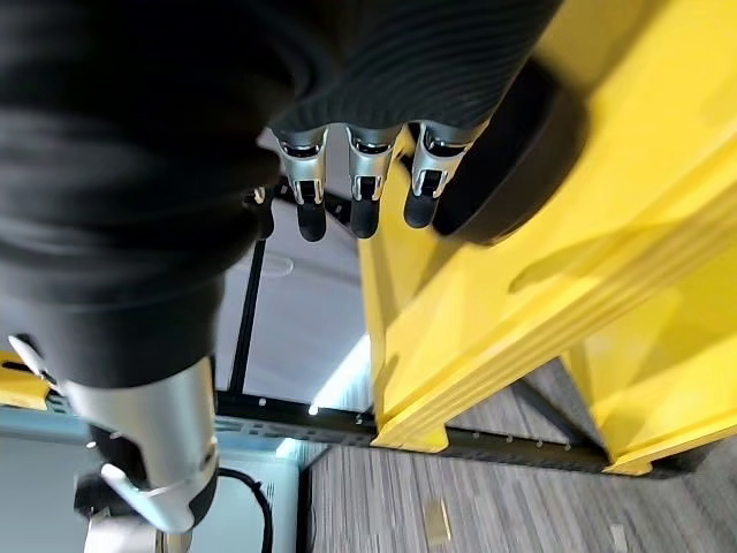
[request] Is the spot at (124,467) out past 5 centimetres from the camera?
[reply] Yep.
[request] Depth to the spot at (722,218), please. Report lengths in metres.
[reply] 0.175 metres.
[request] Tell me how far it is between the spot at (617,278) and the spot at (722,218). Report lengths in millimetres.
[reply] 52 millimetres.
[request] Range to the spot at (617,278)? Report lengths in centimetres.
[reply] 20.6 centimetres.
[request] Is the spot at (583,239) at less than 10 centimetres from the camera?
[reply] Nope.
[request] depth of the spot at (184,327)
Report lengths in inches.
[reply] 2.4 inches.
